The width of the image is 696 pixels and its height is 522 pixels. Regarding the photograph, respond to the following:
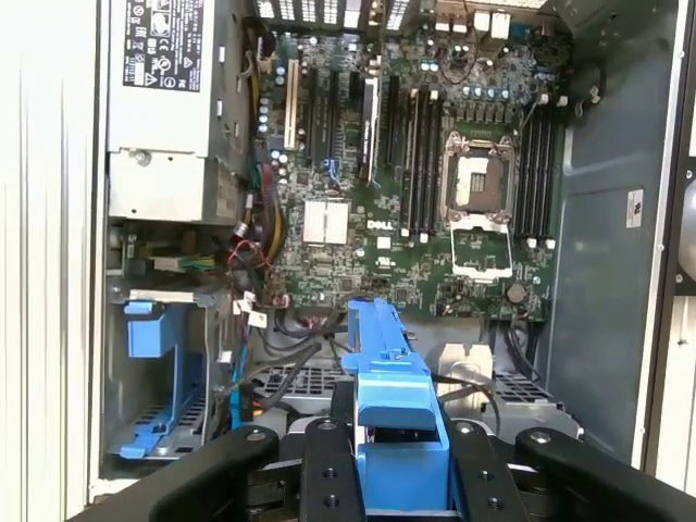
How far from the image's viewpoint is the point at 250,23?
372 mm

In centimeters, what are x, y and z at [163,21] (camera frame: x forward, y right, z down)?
(28.3, -12.2, -16.3)

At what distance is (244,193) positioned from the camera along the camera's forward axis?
1.435 ft

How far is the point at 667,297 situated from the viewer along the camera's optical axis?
320 mm

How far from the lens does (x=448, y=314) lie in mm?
463

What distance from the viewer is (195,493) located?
0.090 m

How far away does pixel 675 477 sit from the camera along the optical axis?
1.748ft

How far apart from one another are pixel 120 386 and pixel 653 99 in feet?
1.551

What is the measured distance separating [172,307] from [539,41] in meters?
0.439

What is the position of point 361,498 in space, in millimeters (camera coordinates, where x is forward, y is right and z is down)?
(83, 3, 45)

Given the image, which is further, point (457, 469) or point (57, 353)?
point (57, 353)

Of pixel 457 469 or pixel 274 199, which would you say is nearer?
pixel 457 469

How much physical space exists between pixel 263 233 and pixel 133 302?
0.122 m

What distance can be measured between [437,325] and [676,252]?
226mm

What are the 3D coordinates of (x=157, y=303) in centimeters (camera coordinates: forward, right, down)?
(31.2, -13.8, 2.7)

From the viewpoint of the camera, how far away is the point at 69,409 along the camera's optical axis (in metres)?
0.475

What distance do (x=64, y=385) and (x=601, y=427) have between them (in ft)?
1.786

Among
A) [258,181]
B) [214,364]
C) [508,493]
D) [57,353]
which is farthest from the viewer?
[57,353]

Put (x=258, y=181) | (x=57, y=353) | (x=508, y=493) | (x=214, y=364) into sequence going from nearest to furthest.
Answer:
(x=508, y=493)
(x=214, y=364)
(x=258, y=181)
(x=57, y=353)

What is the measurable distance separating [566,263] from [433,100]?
218 mm

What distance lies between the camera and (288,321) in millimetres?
462

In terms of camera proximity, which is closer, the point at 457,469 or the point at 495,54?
the point at 457,469

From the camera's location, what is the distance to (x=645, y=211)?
1.107ft
